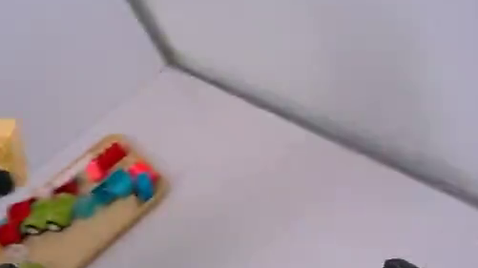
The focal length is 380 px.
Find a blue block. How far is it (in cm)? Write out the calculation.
Pixel: (144, 186)
Edge pixels: (144, 173), (144, 200)
Size in pixels = 200 - 173 = 27 px
Actual size ≈ 4.1 cm
Depth = focal length * actual size / size in pixels = 380 * 4.1 / 27 = 57.7 cm
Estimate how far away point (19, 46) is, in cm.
72.7
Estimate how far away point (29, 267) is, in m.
0.531
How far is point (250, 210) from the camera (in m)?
0.458
